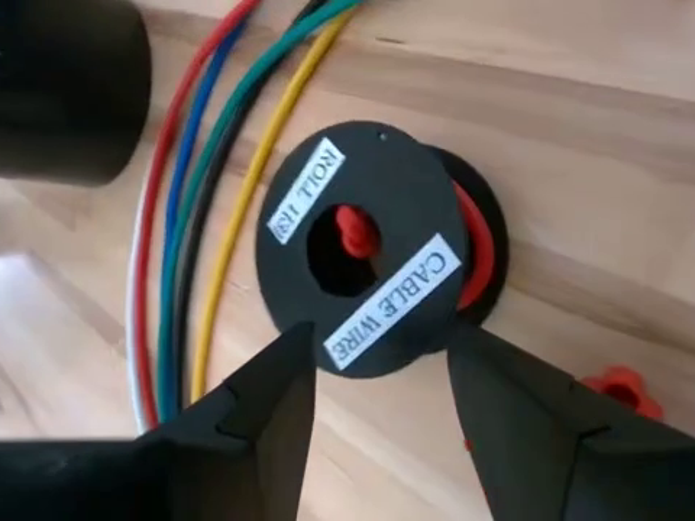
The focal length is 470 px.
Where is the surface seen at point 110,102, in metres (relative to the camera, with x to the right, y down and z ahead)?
(-0.108, -0.073, 0.211)

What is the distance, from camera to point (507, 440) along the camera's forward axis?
0.078m

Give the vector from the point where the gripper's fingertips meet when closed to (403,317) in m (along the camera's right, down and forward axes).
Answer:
(0.004, -0.004, 0.004)

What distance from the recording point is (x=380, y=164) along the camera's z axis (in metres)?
0.116

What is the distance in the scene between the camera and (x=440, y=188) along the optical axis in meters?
0.107

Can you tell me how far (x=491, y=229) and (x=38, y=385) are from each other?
1.036ft

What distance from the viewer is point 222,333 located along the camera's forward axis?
202 mm

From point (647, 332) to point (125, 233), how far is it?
232mm

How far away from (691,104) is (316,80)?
11.4 centimetres

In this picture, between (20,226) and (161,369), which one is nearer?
(161,369)

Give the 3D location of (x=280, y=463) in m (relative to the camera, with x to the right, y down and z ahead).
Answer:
(-0.009, 0.029, 0.066)

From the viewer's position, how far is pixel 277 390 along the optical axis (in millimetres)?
68

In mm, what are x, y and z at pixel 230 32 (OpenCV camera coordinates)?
(-48, -93, 189)

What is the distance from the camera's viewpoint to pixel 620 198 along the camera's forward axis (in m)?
0.117

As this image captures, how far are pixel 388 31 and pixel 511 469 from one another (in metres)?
0.134

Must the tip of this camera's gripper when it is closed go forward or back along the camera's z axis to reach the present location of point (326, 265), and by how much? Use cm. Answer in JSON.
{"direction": "forward", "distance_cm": 2.1}

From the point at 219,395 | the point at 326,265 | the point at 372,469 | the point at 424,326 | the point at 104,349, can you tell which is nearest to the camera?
the point at 219,395

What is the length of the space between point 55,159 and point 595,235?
225mm

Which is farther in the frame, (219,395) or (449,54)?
(449,54)

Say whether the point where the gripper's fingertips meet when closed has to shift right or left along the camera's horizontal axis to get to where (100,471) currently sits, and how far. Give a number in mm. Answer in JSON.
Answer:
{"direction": "left", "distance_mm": 27}

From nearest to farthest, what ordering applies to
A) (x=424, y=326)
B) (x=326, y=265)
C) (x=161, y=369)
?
1. (x=424, y=326)
2. (x=326, y=265)
3. (x=161, y=369)

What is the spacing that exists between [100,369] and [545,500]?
0.843 ft

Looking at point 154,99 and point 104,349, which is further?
point 104,349

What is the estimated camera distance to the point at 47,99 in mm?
186

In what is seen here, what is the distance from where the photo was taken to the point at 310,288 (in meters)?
0.129

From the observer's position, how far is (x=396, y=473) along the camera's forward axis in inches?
6.09

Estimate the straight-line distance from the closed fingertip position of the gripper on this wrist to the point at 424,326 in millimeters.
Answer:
9
